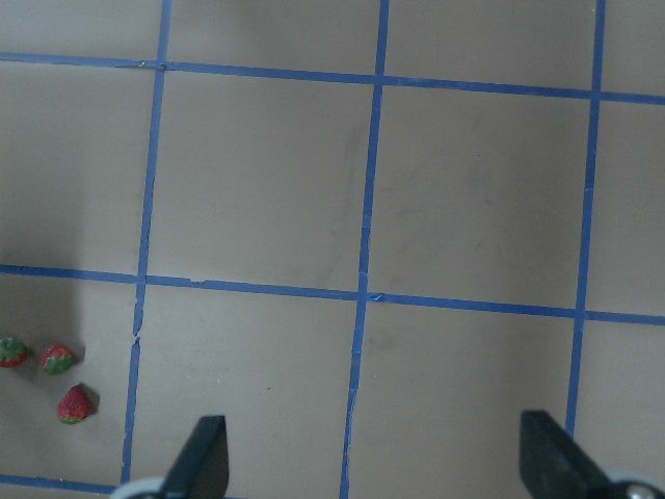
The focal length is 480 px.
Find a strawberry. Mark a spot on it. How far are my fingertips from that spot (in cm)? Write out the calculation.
Where the fingertips would meet: pixel (370, 424), depth ~ 16.0 cm
Strawberry: pixel (12, 348), depth ~ 51.8 cm
Forward = object depth - fingertip depth = 51.8 - 16.0 = 35.8 cm
Right of the fingertips ~ -35.8 cm
Down from the fingertips ~ 4.8 cm
Total distance = sqrt(forward**2 + right**2 + down**2) = sqrt(35.8**2 + (-35.8)**2 + 4.8**2) = 50.9 cm
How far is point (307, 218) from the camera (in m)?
0.529
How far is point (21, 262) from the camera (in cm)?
53.7
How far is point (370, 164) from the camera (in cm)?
52.6
